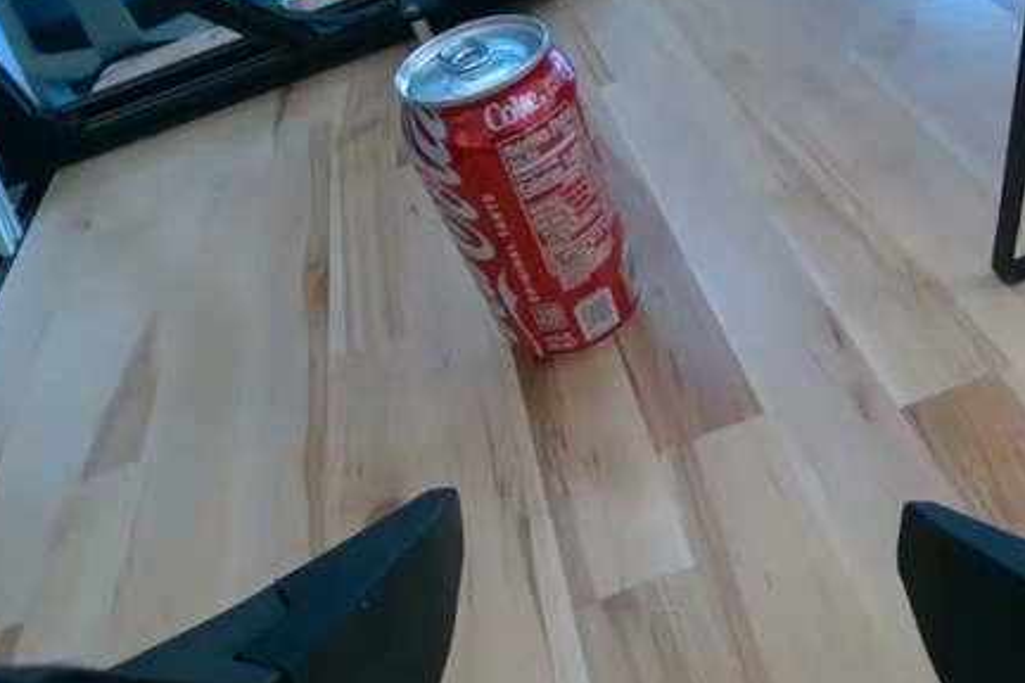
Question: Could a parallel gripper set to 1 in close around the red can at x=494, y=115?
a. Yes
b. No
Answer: b

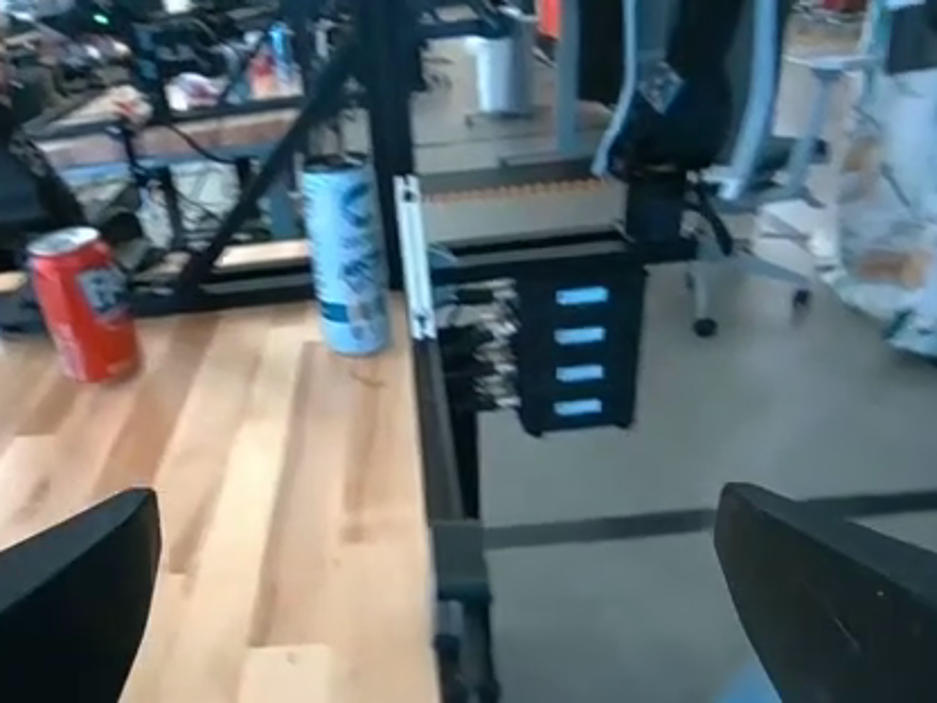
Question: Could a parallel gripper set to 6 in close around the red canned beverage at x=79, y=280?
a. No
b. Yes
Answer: b

